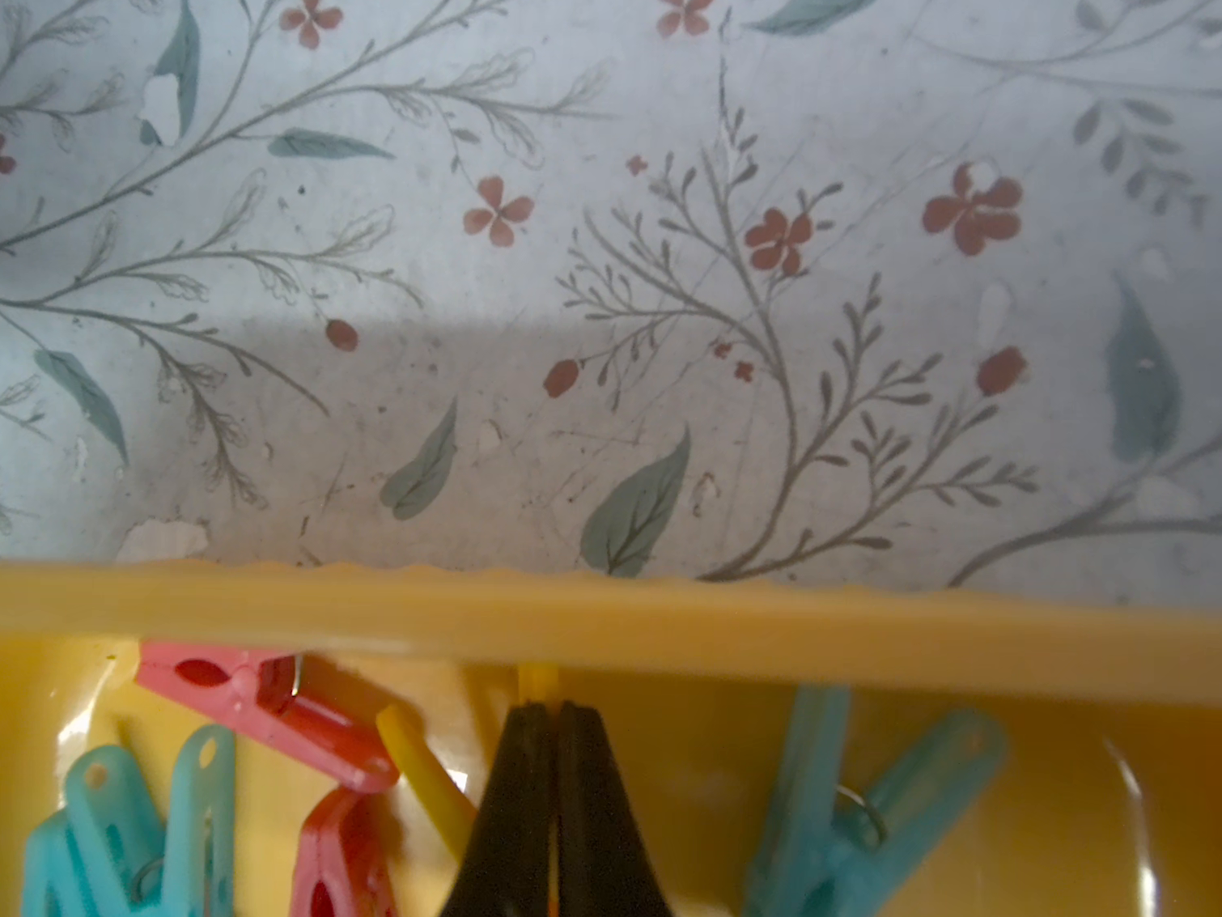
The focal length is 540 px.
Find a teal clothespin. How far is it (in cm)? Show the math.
Location: (113, 872)
Edges: (38, 826), (233, 826)
Apparent size = 233 - 38 = 195 px
Actual size ≈ 3.8 cm
Distance = focal length × actual size / apparent size = 540 × 3.8 / 195 = 10.5 cm
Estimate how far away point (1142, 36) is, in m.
0.10
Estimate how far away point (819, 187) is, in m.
0.11
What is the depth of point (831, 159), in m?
0.11
